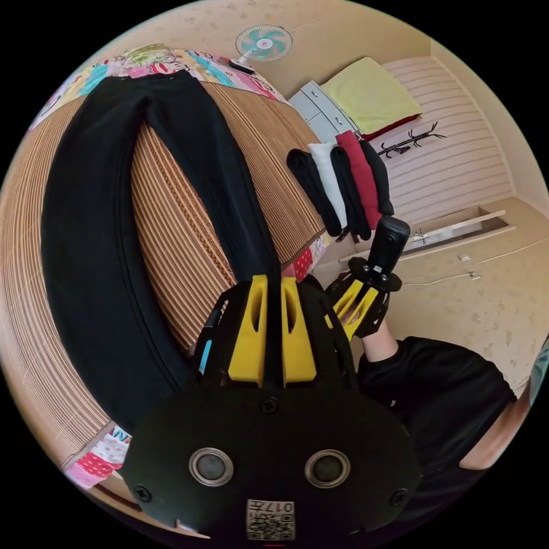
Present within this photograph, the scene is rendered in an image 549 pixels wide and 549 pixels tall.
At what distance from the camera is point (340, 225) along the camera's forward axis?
1.771ft

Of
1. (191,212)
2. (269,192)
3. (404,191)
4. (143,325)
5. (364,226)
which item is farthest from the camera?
(404,191)

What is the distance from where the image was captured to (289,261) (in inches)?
14.76

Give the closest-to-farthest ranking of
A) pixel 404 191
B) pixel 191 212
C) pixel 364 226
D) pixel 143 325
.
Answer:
pixel 143 325 → pixel 191 212 → pixel 364 226 → pixel 404 191

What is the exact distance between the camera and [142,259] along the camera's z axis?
0.597ft

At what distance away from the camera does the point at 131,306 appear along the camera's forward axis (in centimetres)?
15.9

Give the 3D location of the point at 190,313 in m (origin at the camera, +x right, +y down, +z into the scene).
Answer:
(-0.127, 0.048, 0.217)

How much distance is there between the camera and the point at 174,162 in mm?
230

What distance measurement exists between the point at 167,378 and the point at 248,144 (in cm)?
58.3

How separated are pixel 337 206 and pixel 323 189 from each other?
0.078 m

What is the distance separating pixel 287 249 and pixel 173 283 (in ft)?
0.856

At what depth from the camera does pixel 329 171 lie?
485mm

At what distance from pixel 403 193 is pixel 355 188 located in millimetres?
2049

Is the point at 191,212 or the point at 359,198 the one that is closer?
the point at 191,212

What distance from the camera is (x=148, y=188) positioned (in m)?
0.197

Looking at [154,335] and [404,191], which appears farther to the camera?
[404,191]

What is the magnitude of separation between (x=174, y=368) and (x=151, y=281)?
0.125m

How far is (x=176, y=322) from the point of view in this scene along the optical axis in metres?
0.201

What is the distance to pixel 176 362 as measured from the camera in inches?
7.11

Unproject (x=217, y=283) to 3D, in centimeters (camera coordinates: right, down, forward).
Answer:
(-9.5, 0.5, 25.2)

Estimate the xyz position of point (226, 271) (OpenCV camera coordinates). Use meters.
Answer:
(-0.083, -0.015, 0.262)

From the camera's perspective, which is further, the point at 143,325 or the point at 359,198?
the point at 359,198

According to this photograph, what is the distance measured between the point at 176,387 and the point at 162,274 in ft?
0.530
